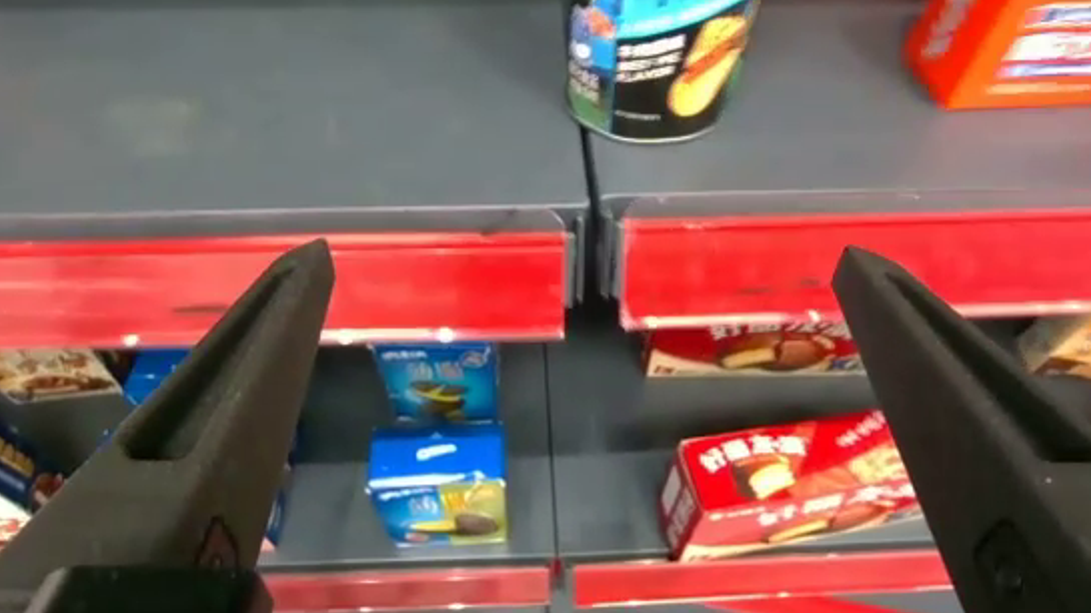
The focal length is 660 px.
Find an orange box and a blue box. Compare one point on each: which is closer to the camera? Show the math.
Orange box: pixel (1049, 31), depth ≈ 22.9 cm
Blue box: pixel (435, 467), depth ≈ 44.6 cm
Comparison: 22.9 < 44.6
Answer: orange box
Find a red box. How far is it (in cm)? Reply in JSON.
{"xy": [773, 485], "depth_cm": 46.0}
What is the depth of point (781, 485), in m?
0.459
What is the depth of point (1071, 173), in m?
0.229
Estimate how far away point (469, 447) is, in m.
0.453
